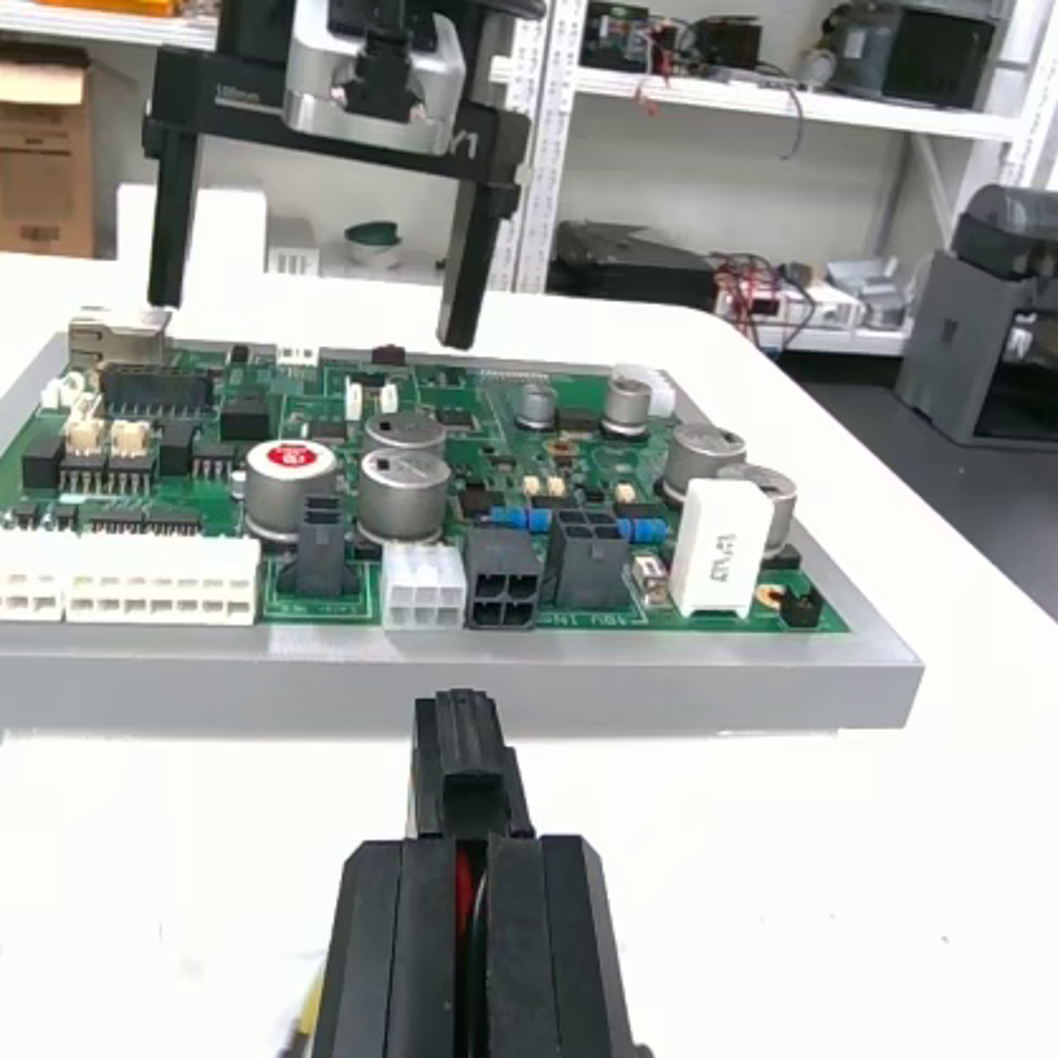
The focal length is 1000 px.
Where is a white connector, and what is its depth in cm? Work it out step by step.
Position in the image: (411, 588)
Edge pixels: (380, 587), (466, 587)
Size in the image = 466 - 380 = 86 px
Actual size ≈ 1.6 cm
Depth = focal length * actual size / size in the image = 1000 * 1.6 / 86 = 18.6 cm
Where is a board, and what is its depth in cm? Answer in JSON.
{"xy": [487, 441], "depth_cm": 26.9}
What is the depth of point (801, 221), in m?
3.255
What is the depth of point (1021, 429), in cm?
275.9
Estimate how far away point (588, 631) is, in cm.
18.6
